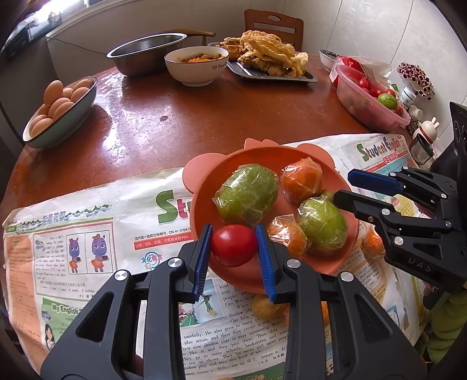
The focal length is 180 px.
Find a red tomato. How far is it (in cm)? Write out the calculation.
Pixel: (233, 245)
Endpoints: (232, 224), (236, 267)
Size in the image = sqrt((236 - 232)^2 + (267 - 224)^2) = 43 px
Actual size ≈ 2.7 cm
Distance = focal length * actual size / size in the image = 180 * 2.7 / 43 = 11.3 cm
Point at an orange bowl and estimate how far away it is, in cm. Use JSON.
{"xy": [204, 187], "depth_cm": 14.7}
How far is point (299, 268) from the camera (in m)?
0.074
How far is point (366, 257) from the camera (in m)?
0.147
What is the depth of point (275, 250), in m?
0.092
